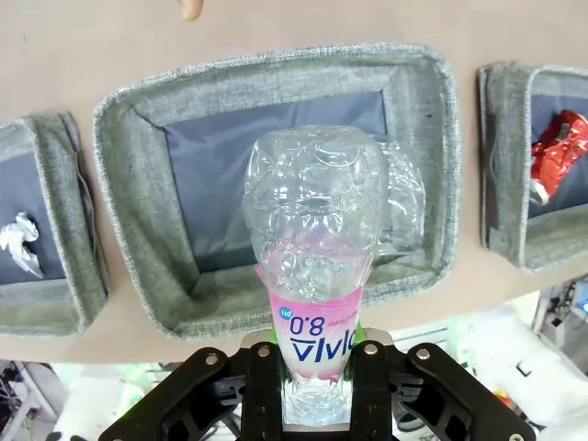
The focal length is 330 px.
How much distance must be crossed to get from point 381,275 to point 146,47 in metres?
0.32

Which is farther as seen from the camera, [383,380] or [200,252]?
[200,252]

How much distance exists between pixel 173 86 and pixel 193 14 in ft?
0.30

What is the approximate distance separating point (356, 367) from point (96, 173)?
0.32 metres

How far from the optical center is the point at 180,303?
1.000ft

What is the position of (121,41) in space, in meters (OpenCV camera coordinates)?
(-0.173, -0.183, 0.262)

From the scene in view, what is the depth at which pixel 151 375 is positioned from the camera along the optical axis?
1.793 ft

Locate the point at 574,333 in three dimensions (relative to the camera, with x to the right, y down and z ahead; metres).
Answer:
(2.037, 0.786, 1.726)

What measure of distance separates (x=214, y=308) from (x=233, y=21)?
28.1 centimetres

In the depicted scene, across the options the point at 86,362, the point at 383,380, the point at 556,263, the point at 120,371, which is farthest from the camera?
the point at 120,371

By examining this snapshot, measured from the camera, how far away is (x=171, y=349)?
1.238 ft

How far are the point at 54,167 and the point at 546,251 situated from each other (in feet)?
1.74

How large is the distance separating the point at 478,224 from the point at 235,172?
28.8 cm

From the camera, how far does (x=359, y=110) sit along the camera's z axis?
11.96 inches

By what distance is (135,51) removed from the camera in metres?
0.27

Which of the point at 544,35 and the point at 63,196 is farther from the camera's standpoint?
the point at 544,35

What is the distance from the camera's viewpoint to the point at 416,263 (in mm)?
326

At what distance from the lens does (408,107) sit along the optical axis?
11.81 inches

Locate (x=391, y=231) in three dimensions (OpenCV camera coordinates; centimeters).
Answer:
(10.1, 0.5, 34.4)

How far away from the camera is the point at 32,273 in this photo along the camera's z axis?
1.050 feet

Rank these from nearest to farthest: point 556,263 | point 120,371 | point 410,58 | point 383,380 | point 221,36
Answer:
point 383,380 < point 410,58 < point 221,36 < point 556,263 < point 120,371

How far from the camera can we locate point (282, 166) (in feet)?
0.30

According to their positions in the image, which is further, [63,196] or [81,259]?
[81,259]
